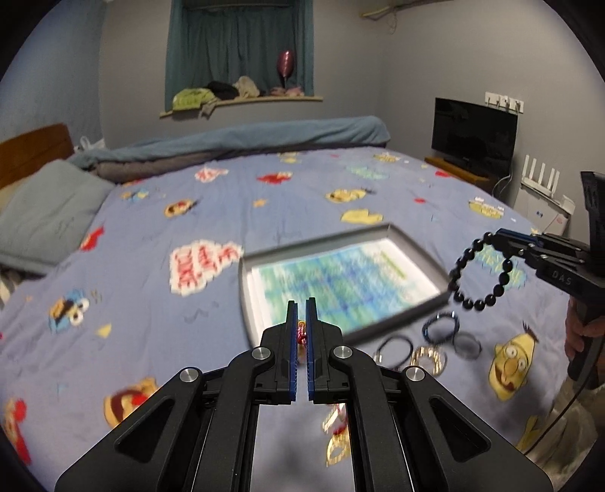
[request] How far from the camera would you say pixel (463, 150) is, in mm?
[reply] 1251 mm.
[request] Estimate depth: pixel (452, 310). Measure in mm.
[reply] 291 mm.
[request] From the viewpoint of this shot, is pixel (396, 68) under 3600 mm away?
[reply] Yes.
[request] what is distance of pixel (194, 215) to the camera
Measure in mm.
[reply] 575 mm.
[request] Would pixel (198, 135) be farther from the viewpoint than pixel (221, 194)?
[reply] Yes.
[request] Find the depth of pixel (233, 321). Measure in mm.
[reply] 303 mm.
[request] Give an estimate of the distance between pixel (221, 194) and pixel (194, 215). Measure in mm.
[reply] 138 mm.
